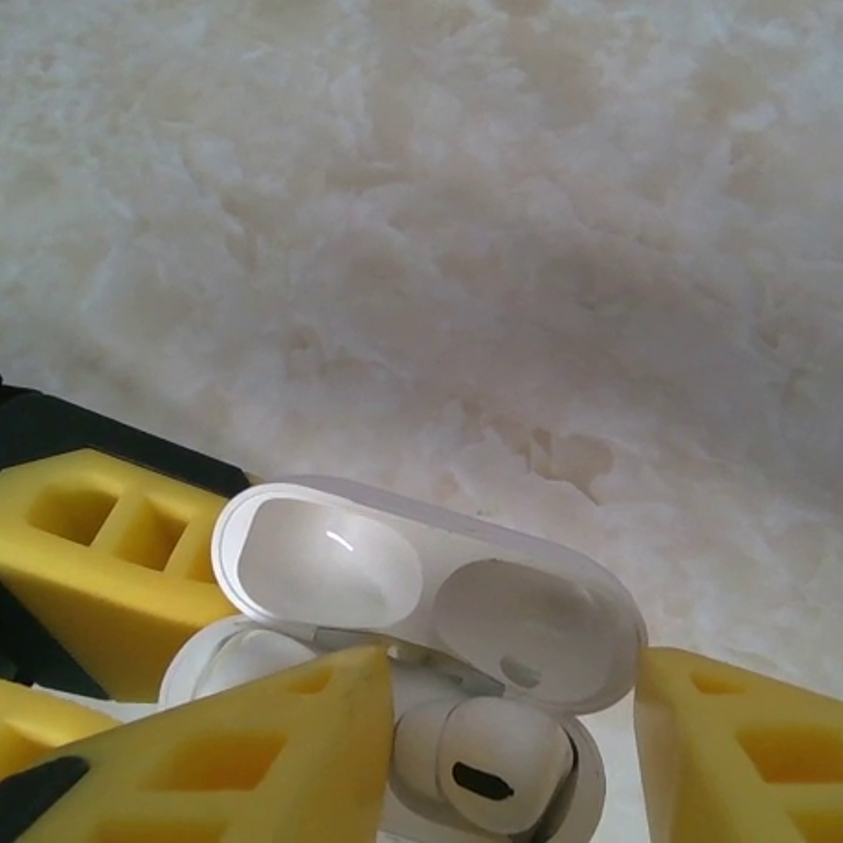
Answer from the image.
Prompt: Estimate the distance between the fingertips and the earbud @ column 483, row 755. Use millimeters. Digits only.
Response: 9

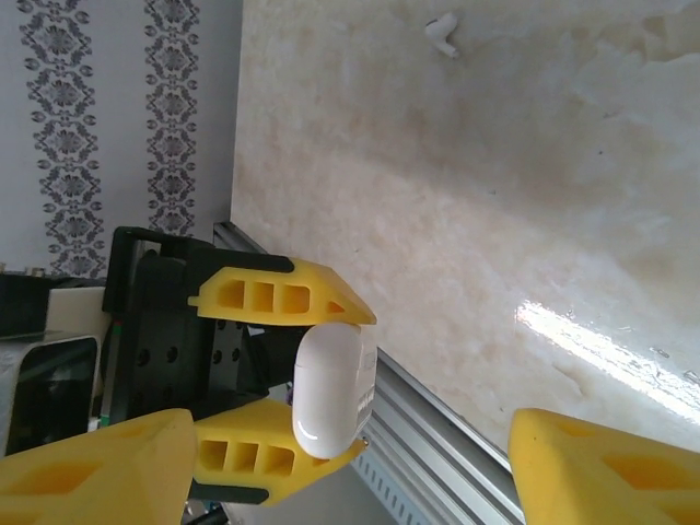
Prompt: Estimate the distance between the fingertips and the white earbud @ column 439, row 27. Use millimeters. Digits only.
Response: 304

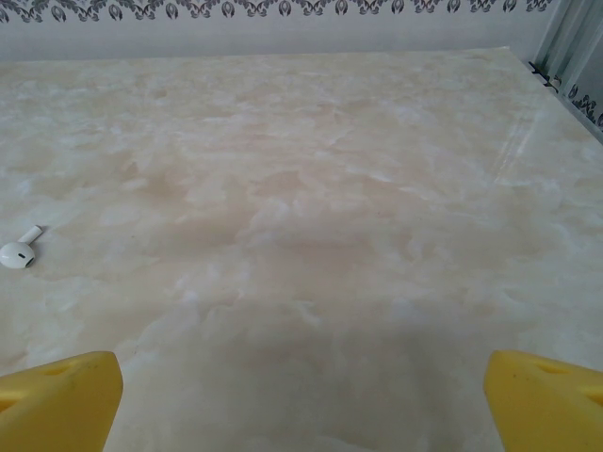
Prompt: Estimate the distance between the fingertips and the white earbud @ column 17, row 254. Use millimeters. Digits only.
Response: 205

